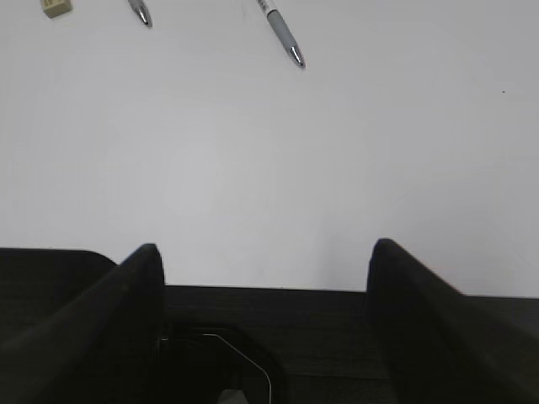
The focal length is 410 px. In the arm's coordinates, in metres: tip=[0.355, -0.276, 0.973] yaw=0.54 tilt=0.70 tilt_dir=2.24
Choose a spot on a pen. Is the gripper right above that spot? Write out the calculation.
Pen: pixel (274, 17)
Where the gripper would land: (290, 289)
Offset right in the image ≈ -0.008 m
Offset up in the image ≈ 0.223 m
Image right, in the arm's axes = (cos(yaw), sin(yaw)) = (cos(0.54), sin(0.54)) = (0.858, 0.514)
Image up, in the arm's axes = (-sin(yaw), cos(yaw)) = (-0.514, 0.858)
Move = offset right * image right + offset up * image up = -0.008 * (0.858, 0.514) + 0.223 * (-0.514, 0.858) = (-0.121, 0.187) m
New position = tip + move = (0.355, -0.276) + (-0.121, 0.187) = (0.234, -0.089) m
Length of the move = sqrt((-0.121)^2 + 0.187^2) = 0.223 m
Lined up (within 0.02 m)? 0.223 >= 0.02, so no
